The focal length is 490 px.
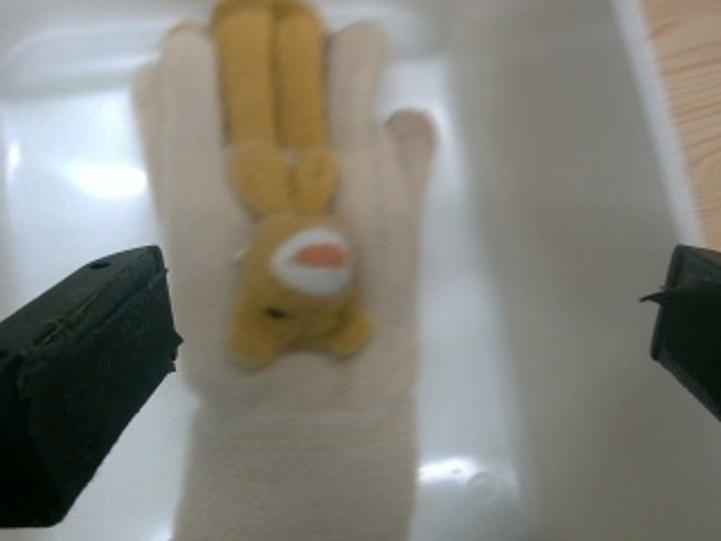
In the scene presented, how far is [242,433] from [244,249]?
56mm

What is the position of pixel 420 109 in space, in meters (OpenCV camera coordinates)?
(0.026, -0.069, 0.207)

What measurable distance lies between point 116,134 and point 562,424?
0.653 feet

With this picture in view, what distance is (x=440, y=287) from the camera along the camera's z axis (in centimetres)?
20.0

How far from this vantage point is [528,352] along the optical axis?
186 millimetres

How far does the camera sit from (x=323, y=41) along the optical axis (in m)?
0.181

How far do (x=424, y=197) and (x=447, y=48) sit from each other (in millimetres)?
67

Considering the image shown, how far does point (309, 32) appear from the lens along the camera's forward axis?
0.577ft

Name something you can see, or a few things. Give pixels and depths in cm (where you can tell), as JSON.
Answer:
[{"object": "cream knit glove", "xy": [285, 336], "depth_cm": 15.2}, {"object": "white tub", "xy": [566, 282]}, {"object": "yellow toy rabbit", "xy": [289, 215]}]

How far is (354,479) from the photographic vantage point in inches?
5.99

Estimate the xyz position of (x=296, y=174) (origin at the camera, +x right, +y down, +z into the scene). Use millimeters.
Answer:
(-21, -32, 166)

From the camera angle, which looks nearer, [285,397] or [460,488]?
[285,397]

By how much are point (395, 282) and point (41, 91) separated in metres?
0.153

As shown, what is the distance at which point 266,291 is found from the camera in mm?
149

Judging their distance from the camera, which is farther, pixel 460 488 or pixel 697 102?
pixel 697 102

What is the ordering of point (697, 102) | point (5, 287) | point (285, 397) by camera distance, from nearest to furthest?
point (285, 397) → point (5, 287) → point (697, 102)

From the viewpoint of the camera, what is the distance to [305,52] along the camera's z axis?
0.574ft

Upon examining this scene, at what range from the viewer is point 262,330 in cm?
15.1
